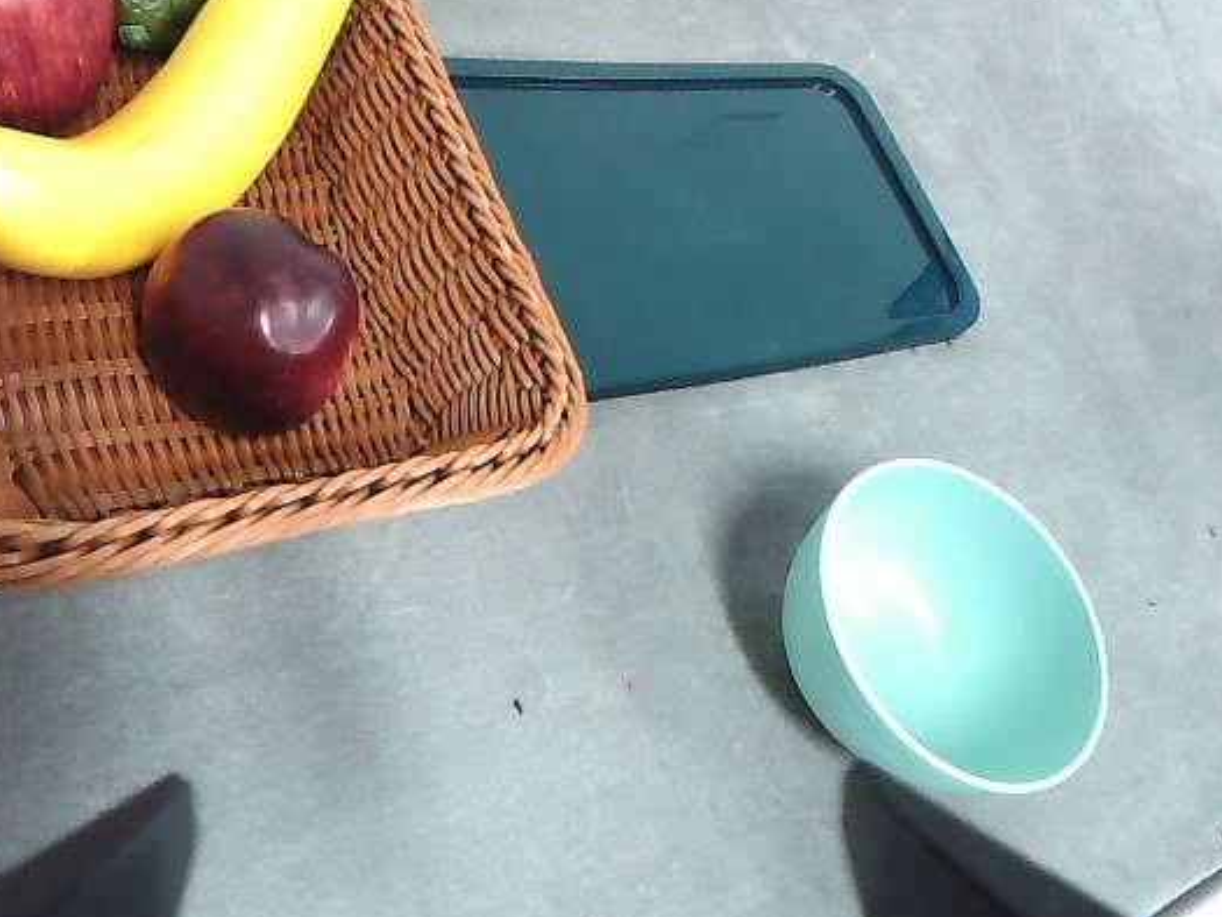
How wide must the gripper open to fit around the teal bowl (inches)? Tell me briefly. -> It's about 4.7in across.
Which is further into the scene, the red apple-like fruit at (250, 303) or the teal bowl? Tell me briefly. -> I'd go with the teal bowl.
